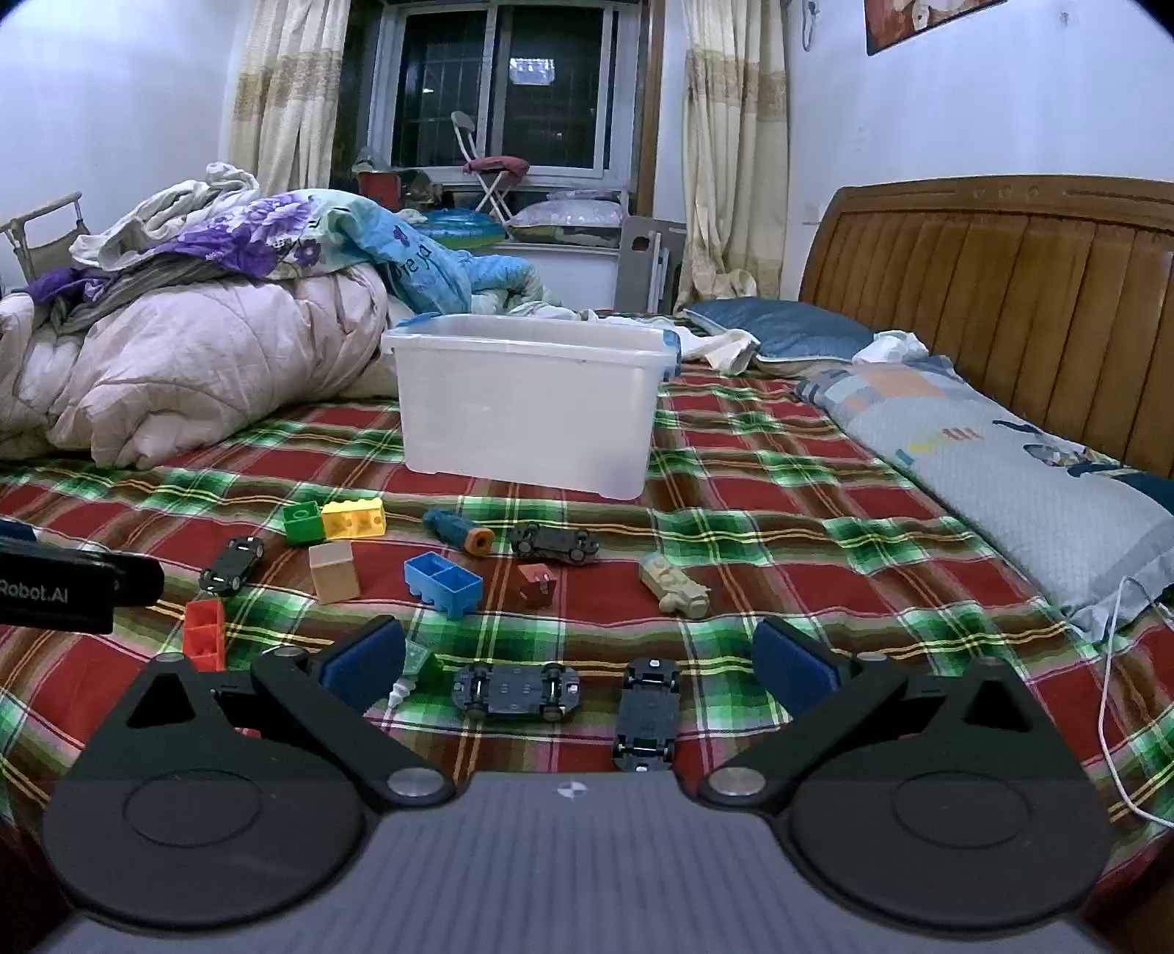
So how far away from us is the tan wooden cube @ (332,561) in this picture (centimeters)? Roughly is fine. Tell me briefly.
32cm or so.
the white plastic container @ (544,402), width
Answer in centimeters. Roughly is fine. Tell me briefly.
Just about 24cm.
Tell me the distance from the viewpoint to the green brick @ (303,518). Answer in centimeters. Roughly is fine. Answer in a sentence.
The camera is 38cm from the green brick @ (303,518).
